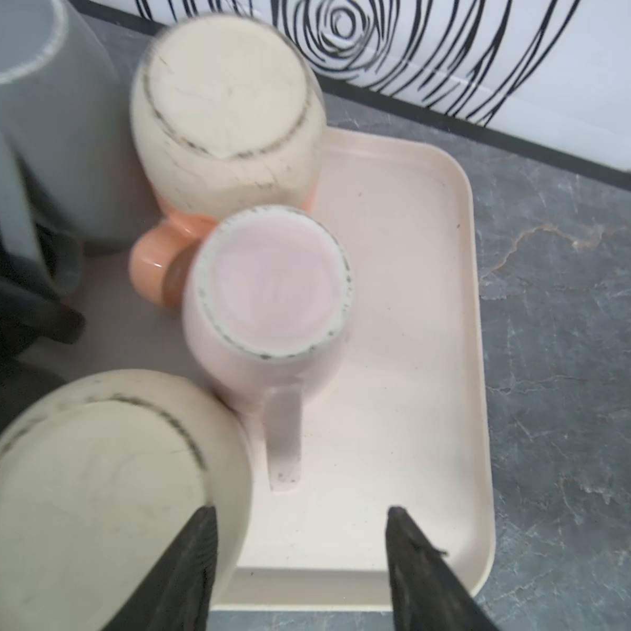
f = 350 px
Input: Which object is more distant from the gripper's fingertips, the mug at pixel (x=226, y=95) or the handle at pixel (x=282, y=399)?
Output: the mug
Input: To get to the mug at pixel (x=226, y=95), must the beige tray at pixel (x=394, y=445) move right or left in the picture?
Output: left
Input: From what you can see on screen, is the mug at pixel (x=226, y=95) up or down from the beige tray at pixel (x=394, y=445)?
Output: up
